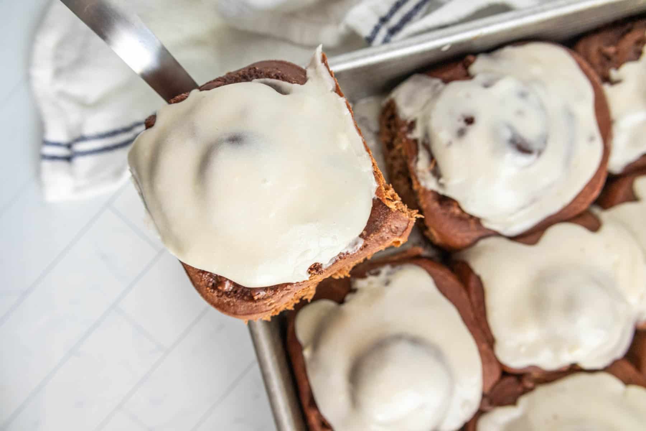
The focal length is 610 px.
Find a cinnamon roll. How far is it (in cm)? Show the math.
Pixel: (264, 186)
Edges: (146, 123), (382, 249)
Apparent size = √((382 - 146)² + (249 - 123)²) = 268 px
Physical size ≈ 8.5 cm
Distance from the camera = focal length · physical size / apparent size = 610 · 8.5 / 268 = 19.3 cm
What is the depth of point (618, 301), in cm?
26.9
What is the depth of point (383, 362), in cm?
24.1
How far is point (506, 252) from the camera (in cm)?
27.2
